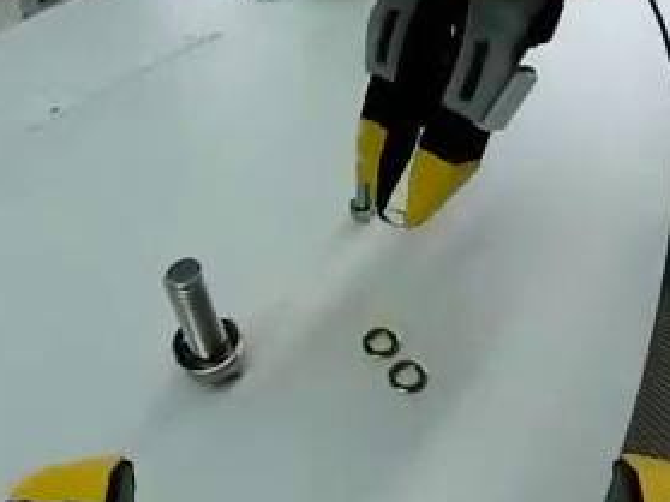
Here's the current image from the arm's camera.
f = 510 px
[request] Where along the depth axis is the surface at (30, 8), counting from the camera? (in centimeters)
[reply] That's 210.7 cm.
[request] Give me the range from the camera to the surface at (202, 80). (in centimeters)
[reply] The surface at (202, 80) sits about 52.2 cm away.
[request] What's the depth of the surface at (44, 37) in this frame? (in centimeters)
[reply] Somewhere near 72.8 cm.
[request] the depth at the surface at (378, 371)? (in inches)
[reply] It's roughly 10.0 in from the lens.
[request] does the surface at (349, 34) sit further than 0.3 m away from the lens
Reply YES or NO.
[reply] YES
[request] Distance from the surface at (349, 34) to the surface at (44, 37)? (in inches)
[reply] Straight line: 21.6 in.
